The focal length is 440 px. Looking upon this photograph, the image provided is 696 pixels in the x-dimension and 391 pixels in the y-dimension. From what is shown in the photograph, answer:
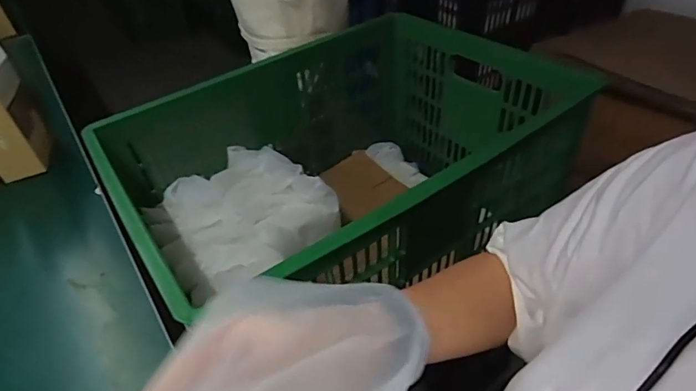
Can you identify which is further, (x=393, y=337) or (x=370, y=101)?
(x=370, y=101)

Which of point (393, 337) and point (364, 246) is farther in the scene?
point (364, 246)

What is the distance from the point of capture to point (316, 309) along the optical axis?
0.936 feet

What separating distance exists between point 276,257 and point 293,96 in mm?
364

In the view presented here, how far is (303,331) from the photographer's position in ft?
0.862

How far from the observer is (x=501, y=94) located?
813 mm

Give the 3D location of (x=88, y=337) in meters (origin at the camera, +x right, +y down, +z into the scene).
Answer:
(-0.304, 0.166, 0.500)

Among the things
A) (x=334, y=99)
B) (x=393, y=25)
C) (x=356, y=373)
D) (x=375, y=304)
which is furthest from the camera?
(x=334, y=99)

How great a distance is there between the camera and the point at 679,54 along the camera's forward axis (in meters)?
1.275

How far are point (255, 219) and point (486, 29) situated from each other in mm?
837

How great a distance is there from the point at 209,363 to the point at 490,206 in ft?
1.680

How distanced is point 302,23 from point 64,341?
0.817 m

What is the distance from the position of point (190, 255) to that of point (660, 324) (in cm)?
61.0

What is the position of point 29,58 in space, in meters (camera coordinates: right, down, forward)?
(-0.897, -0.384, 1.210)

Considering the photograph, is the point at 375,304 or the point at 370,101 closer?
the point at 375,304

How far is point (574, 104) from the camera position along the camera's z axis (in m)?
0.611

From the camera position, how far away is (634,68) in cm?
131.4

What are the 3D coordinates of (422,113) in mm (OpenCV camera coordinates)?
(161, -178, 980)

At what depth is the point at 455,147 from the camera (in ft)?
3.151

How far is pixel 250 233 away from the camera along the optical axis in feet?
2.344

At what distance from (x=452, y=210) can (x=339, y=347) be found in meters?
0.352

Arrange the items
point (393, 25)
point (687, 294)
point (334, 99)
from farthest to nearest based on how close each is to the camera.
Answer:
point (334, 99), point (393, 25), point (687, 294)

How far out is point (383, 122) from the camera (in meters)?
1.002
